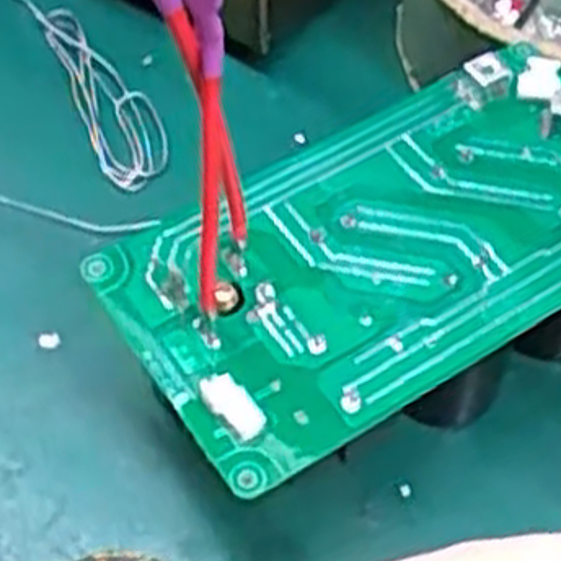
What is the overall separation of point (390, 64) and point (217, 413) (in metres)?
0.19

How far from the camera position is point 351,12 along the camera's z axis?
0.44 meters

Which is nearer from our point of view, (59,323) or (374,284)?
(374,284)

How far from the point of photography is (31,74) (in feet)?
1.48

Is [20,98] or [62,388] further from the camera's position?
[20,98]

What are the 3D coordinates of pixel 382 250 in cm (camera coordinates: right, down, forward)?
(2.7, -0.8, 32.2)

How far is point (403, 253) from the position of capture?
1.051 feet

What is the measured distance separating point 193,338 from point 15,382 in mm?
80

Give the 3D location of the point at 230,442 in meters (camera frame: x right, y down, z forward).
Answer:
(-0.012, 0.038, 0.288)

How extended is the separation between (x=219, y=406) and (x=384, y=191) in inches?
3.20

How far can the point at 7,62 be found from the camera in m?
0.45

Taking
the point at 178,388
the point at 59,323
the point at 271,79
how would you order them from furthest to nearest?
the point at 271,79, the point at 59,323, the point at 178,388

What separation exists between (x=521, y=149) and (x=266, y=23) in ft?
0.38

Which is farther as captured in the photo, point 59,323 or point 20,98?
point 20,98

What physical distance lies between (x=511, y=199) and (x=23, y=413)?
0.15 m

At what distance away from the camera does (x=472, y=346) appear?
0.30 metres

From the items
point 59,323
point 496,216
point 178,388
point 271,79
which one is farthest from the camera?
point 271,79

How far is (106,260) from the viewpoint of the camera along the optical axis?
1.042 feet

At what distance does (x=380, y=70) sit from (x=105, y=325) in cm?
14.3

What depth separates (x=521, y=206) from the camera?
12.99 inches

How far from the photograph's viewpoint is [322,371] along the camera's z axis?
30.0cm

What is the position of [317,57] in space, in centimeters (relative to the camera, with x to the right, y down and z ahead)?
(1.3, -8.0, 42.9)

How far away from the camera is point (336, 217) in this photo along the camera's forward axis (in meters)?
0.33
